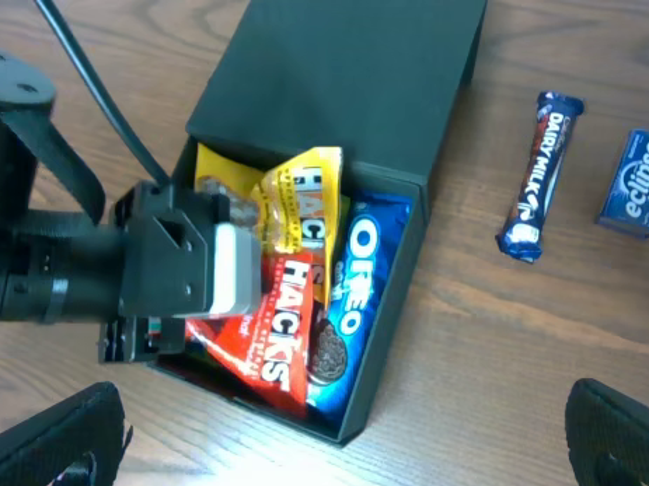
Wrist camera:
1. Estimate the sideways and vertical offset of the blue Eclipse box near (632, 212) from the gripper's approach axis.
8.5 inches to the right, then 1.6 inches down
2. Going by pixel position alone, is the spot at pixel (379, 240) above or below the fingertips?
above
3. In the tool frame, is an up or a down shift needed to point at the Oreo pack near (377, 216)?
down
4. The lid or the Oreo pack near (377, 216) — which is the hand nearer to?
the Oreo pack
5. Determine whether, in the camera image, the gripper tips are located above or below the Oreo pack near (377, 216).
below
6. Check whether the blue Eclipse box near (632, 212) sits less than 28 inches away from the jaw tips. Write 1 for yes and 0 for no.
1
